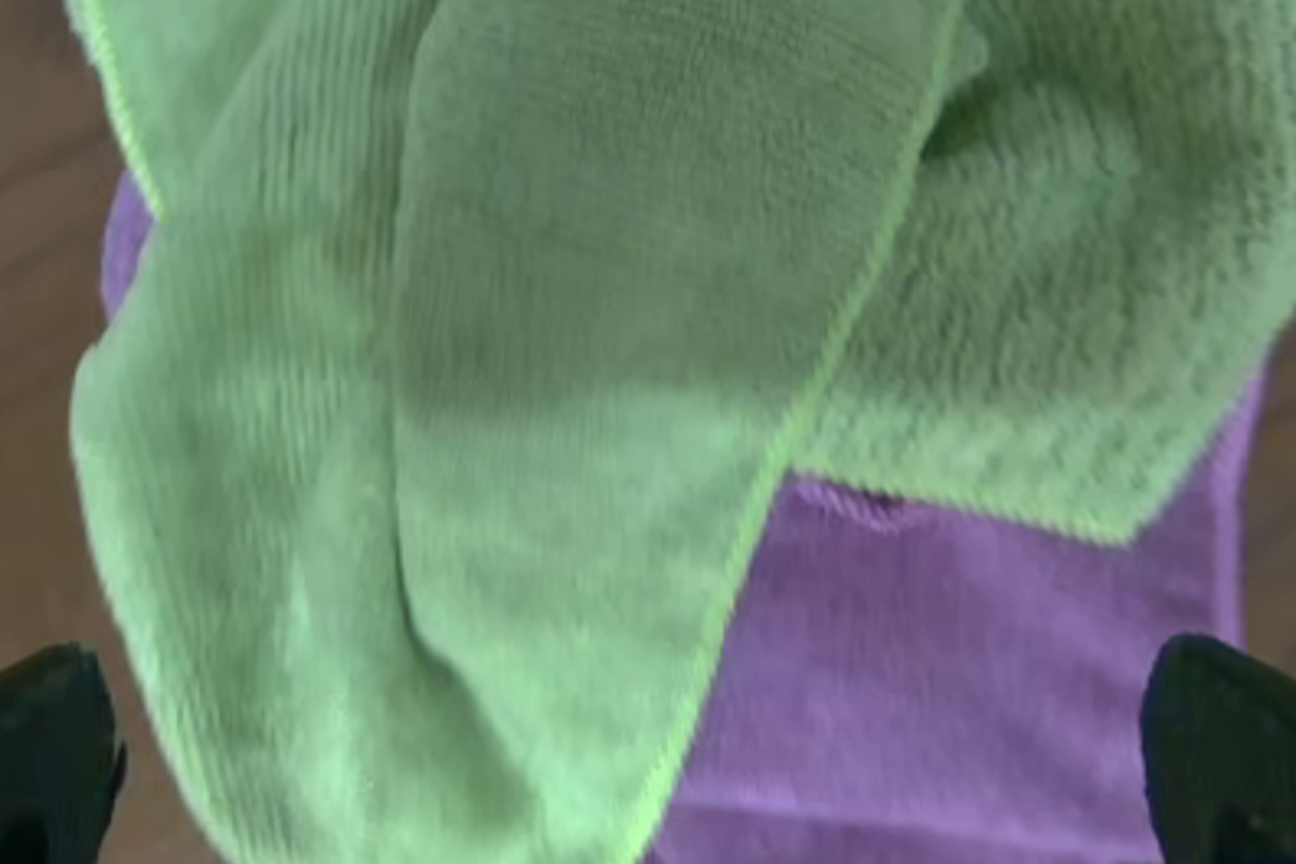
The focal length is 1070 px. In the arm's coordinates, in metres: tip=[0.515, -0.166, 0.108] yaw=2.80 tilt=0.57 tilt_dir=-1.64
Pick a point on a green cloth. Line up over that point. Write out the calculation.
Green cloth: pixel (774, 142)
Spot straight below the gripper: (675, 634)
Offset right in the picture ≈ 0.014 m
Offset up in the picture ≈ 0.067 m
Picture right, in the arm's axes = (cos(yaw), sin(yaw)) = (cos(2.80), sin(2.80)) = (-0.942, 0.335)
Picture up, in the arm's axes = (-sin(yaw), cos(yaw)) = (-0.335, -0.942)
Move = offset right × picture right + offset up × picture up = 0.014 × (-0.942, 0.335) + 0.067 × (-0.335, -0.942) = (-0.036, -0.058) m
Goal = tip + move = (0.515, -0.166) + (-0.036, -0.058) = (0.479, -0.224) m
Distance to move = √((-0.036)² + (-0.058)²) = 0.068 m
Lined up already (within 0.02 m)? 0.068 ≥ 0.02, so no
